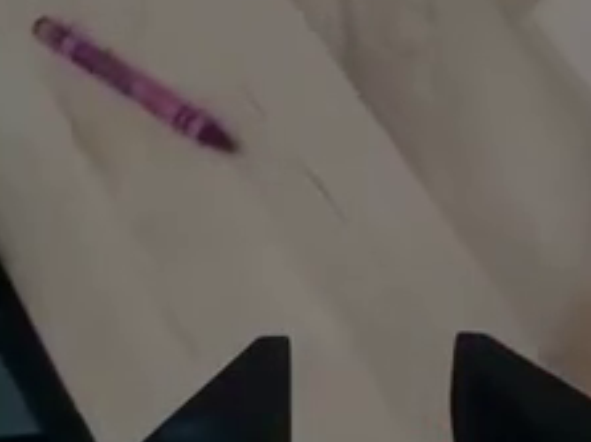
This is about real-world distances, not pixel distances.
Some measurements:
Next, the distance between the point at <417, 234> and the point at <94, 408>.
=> 13.4 centimeters.
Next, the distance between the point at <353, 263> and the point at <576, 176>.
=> 6.8 centimeters.
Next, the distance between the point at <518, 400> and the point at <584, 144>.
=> 15.8 centimeters.
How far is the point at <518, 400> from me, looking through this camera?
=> 8.4 centimeters.
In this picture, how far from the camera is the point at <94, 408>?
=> 30.2 centimeters.
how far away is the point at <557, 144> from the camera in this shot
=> 23.0 centimeters.
